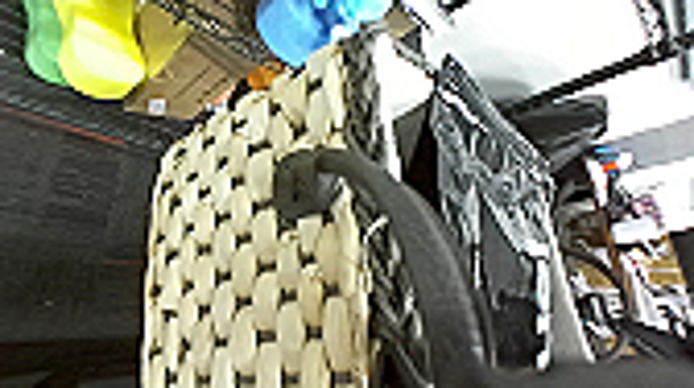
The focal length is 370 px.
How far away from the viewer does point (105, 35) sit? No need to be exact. Approximately 60 centimeters
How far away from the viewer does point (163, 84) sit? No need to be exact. Approximately 66 centimeters
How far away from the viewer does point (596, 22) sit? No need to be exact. Approximately 100 centimeters
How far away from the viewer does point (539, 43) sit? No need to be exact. Approximately 106 centimeters
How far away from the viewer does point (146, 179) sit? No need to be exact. Approximately 95 centimeters
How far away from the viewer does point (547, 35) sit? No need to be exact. Approximately 104 centimeters
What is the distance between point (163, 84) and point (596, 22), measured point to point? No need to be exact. Approximately 110 centimeters
